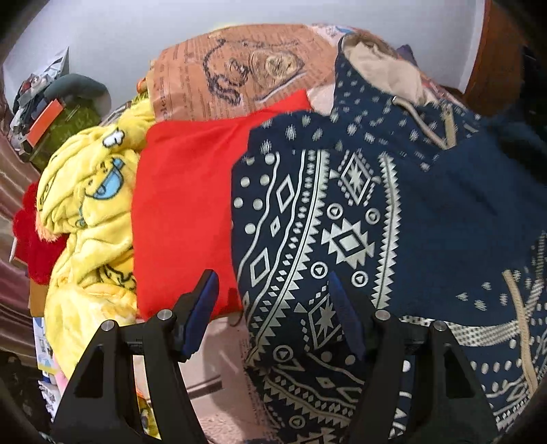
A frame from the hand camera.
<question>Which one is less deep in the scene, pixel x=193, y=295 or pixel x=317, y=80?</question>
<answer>Pixel x=193, y=295</answer>
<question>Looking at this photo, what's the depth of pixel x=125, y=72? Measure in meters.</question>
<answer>0.792 meters</answer>
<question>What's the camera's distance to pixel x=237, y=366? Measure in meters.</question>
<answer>0.134 meters</answer>
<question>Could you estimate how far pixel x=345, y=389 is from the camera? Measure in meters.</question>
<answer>0.097 meters</answer>
